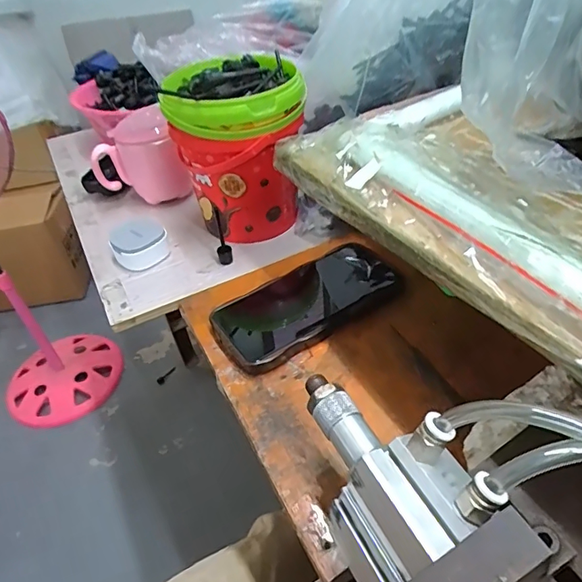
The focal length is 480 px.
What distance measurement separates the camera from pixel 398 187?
29.1 cm

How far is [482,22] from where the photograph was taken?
0.751 feet

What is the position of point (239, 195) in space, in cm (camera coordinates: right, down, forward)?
(-5.1, -9.4, 46.8)

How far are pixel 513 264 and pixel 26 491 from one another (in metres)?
1.251

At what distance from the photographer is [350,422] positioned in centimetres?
25.7

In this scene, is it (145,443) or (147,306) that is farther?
(145,443)

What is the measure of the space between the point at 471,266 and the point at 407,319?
0.160 metres

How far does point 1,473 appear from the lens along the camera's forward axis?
45.90 inches

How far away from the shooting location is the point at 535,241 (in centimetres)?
22.4

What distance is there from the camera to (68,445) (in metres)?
1.196

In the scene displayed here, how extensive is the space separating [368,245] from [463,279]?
243 mm

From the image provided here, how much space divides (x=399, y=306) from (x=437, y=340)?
4.4cm

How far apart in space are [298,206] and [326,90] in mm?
139

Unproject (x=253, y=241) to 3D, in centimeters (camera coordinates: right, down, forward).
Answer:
(-4.0, -5.3, 51.0)

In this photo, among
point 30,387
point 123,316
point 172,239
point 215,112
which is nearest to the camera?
point 215,112

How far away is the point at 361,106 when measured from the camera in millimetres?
435

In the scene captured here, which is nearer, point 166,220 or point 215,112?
point 215,112

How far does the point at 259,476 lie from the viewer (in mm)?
1119

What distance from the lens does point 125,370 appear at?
1.317m

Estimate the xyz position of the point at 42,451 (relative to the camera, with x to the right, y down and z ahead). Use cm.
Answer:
(-62.5, 40.3, 119.5)

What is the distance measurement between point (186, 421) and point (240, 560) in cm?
73.1

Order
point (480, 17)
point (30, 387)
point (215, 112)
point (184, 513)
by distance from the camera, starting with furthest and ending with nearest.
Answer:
point (30, 387) → point (184, 513) → point (215, 112) → point (480, 17)

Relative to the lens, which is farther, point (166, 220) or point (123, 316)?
point (166, 220)
